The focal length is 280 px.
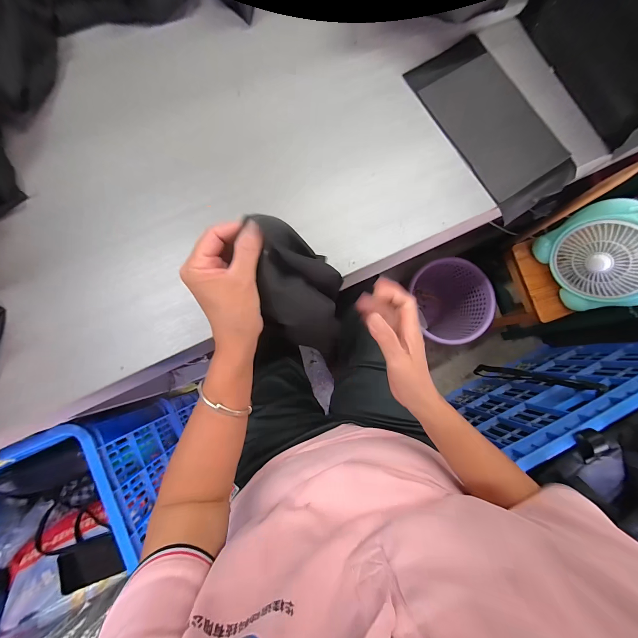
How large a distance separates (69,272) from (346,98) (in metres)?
0.477

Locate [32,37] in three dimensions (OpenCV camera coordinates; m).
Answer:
(-0.381, -0.374, 0.368)

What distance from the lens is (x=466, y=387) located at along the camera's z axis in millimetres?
1005

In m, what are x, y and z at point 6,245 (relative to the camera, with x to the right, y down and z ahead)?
(-0.405, -0.095, 0.358)

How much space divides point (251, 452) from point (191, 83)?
0.575 m

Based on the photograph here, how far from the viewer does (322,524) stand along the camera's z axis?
0.275 meters

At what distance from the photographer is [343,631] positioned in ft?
0.602

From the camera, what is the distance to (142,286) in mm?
364

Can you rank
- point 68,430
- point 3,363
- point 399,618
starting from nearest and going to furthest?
point 399,618 < point 3,363 < point 68,430

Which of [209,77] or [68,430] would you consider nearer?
[209,77]

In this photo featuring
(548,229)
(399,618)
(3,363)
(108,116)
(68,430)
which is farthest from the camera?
(548,229)

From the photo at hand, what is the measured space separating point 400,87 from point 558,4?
25.1 cm

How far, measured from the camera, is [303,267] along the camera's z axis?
29.0 cm

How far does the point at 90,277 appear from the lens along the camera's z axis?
1.182ft

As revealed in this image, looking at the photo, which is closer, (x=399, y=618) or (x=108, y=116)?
(x=399, y=618)

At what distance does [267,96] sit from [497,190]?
1.270 feet

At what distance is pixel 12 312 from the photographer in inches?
13.92

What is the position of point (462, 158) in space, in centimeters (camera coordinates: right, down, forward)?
(22.4, -25.1, 43.2)

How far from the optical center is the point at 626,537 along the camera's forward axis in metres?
0.247

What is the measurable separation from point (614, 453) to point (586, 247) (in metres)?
0.437

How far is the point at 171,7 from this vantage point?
422mm

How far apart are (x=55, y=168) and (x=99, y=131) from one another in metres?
0.076
